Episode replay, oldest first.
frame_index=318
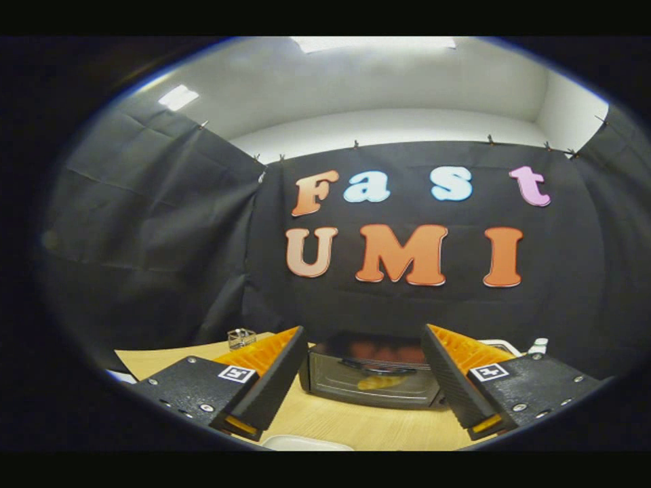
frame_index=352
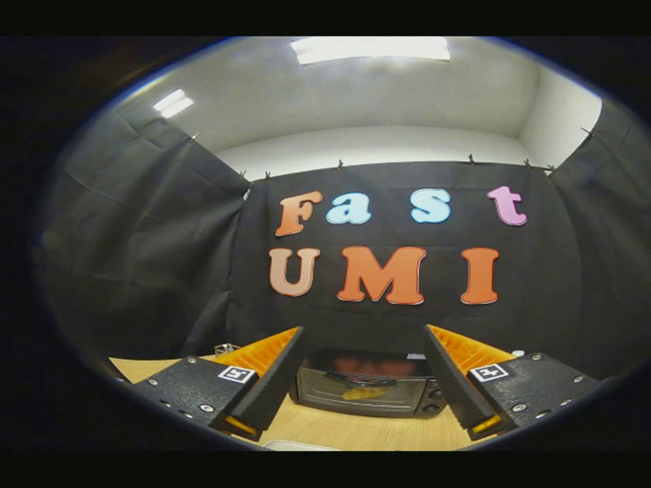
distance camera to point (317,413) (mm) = 360
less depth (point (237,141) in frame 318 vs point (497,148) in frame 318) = point (497,148) in frame 318
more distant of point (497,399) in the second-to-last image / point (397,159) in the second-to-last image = point (397,159) in the second-to-last image
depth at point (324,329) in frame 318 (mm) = 934
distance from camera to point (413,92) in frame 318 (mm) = 1633
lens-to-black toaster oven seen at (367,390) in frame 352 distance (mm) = 333
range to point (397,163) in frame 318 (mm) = 973
